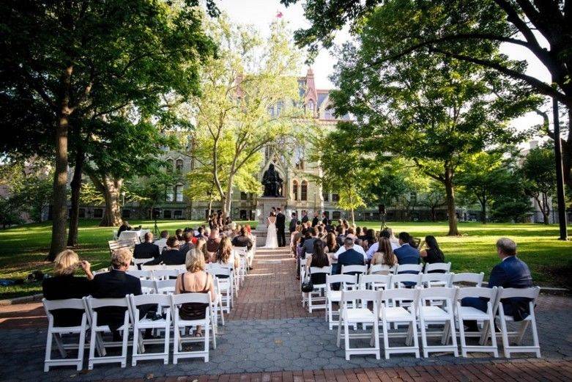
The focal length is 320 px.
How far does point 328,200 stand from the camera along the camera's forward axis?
5669cm

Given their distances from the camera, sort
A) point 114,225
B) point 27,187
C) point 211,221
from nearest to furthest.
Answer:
point 211,221
point 114,225
point 27,187

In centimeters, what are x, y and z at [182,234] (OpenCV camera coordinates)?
(-342, 145, 1047)

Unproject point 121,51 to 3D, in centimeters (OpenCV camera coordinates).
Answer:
(-593, -503, 1150)

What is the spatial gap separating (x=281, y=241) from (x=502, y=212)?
149 ft

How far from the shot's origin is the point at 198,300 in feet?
15.2

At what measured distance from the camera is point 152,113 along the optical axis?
1448 cm

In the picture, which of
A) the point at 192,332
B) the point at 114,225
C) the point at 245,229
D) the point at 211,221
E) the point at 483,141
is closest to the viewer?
the point at 192,332

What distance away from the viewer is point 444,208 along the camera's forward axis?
5944 centimetres

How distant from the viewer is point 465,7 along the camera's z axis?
10672mm

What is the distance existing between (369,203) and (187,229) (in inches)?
1949

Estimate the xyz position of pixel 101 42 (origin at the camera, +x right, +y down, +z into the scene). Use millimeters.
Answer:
(-6290, -5042, 10844)

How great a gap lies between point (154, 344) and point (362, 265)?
444cm

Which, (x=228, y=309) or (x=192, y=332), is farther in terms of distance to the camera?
(x=228, y=309)

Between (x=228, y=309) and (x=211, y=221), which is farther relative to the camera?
(x=211, y=221)

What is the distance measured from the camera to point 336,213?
5622 cm

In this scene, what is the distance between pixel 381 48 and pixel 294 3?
7265 mm

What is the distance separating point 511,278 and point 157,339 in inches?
224

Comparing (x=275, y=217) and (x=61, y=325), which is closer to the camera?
(x=61, y=325)

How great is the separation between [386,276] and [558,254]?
11685mm

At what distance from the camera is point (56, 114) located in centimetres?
1346

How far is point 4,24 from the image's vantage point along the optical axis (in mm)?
8766

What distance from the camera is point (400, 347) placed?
185 inches
